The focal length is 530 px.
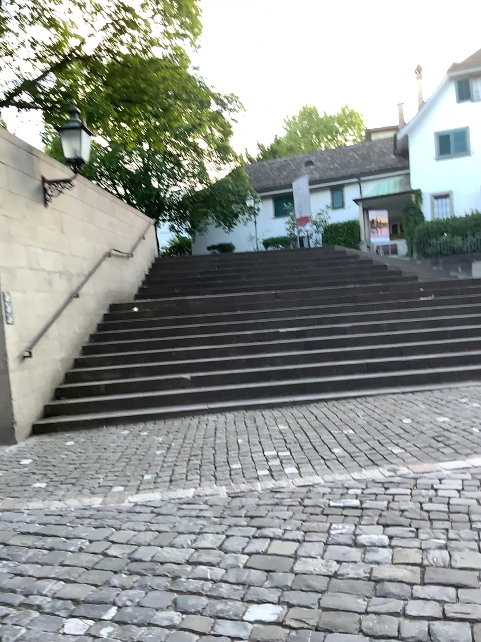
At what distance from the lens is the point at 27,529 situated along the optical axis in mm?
3318

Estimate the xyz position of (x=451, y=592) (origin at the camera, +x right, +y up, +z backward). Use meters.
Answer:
(0.89, -1.17, -2.25)

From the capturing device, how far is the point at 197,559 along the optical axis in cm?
275

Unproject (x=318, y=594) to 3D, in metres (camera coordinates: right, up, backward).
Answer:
(0.34, -1.22, -2.33)

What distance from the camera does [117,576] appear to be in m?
2.65

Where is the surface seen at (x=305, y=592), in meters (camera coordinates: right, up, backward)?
(0.29, -1.23, -2.36)

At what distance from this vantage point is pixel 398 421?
498cm

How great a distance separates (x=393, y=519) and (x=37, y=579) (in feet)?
6.29

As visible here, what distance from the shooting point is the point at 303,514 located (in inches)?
126

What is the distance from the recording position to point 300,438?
478cm

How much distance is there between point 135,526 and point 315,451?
1.73m

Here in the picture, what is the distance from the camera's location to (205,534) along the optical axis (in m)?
3.05

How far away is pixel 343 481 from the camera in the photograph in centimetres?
370

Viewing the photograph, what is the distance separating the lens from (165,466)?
4.37 metres
